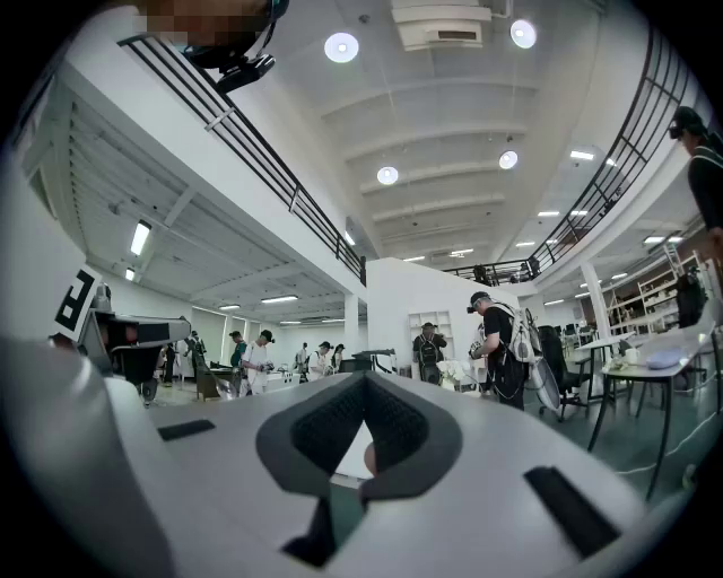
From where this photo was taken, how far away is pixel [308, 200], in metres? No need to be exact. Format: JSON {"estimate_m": 3.0}
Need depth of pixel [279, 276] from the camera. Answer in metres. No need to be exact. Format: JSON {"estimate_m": 3.1}
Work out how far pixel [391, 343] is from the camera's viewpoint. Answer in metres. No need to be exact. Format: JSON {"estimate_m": 4.3}
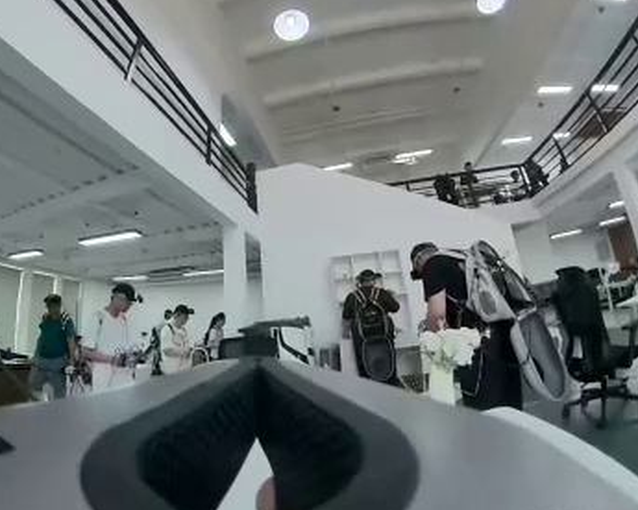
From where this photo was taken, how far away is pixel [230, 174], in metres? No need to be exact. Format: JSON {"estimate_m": 4.2}
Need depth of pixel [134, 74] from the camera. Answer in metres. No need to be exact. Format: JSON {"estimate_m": 1.9}
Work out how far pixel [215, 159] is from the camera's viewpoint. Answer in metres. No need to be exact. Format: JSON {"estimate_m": 3.7}
